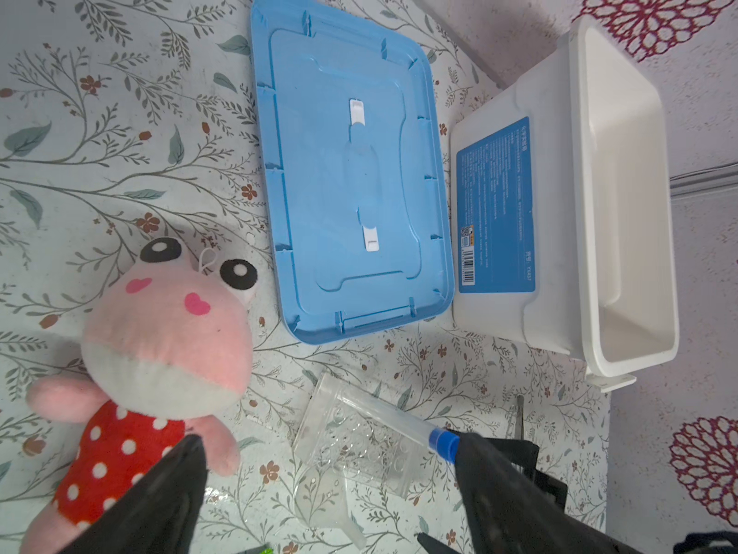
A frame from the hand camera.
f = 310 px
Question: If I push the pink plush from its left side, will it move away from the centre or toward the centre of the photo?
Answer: Toward the centre.

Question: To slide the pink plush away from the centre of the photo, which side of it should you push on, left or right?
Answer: Right.

